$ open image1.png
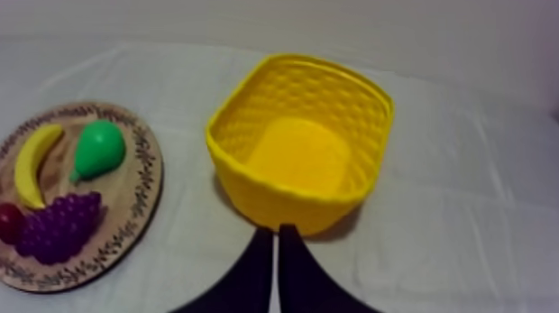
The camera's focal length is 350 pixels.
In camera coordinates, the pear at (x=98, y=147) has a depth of 40 centimeters.
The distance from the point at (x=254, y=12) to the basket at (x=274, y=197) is 41 centimeters.
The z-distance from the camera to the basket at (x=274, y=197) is 32 centimeters.
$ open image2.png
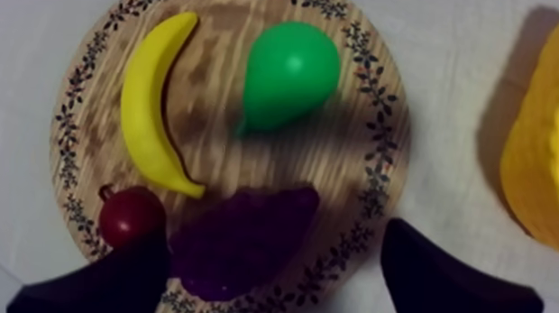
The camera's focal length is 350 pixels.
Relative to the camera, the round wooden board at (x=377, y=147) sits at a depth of 25 centimeters.
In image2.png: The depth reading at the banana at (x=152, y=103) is 24 centimeters.
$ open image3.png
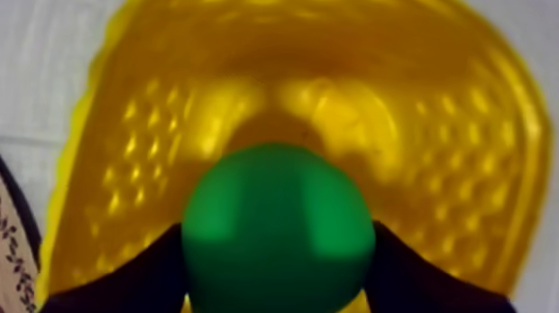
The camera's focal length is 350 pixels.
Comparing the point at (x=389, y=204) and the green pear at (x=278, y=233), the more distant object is the point at (x=389, y=204).
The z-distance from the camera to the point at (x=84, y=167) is 11 centimeters.
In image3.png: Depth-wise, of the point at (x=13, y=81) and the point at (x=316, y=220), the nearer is the point at (x=316, y=220).
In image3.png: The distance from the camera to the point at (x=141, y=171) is 16 centimeters.
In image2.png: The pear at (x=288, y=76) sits 22 centimeters from the camera.
